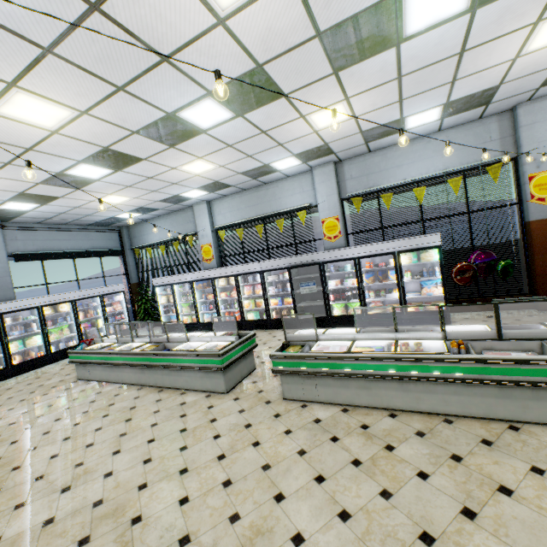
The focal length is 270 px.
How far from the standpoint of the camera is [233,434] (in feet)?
12.3

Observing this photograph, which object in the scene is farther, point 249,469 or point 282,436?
point 282,436

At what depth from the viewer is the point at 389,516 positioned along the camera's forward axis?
2.29m

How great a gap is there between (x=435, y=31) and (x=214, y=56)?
9.93 ft

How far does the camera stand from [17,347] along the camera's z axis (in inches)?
338

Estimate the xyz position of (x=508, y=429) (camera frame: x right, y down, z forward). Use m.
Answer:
(2.62, 1.74, 3.05)

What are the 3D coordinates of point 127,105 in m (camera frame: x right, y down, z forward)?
(-2.27, -2.62, 4.27)

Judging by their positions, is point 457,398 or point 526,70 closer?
point 457,398

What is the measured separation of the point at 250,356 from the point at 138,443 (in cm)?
249

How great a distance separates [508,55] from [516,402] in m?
5.38

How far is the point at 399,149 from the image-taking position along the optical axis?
310 inches

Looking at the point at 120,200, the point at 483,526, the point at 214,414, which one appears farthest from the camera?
the point at 120,200

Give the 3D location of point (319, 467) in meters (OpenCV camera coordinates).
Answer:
(0.49, 2.08, 2.93)

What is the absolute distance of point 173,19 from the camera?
295cm

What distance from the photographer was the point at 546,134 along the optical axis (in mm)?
6328

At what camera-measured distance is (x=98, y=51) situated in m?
3.21

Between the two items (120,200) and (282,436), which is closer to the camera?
(282,436)

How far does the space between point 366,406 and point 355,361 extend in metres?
0.68

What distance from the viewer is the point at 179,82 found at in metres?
3.94

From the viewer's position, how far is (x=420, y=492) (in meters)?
2.46

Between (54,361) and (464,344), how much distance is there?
11.6 meters

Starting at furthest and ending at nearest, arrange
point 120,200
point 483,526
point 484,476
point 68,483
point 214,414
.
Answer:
point 120,200
point 214,414
point 68,483
point 484,476
point 483,526

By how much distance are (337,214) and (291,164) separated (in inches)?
81.6
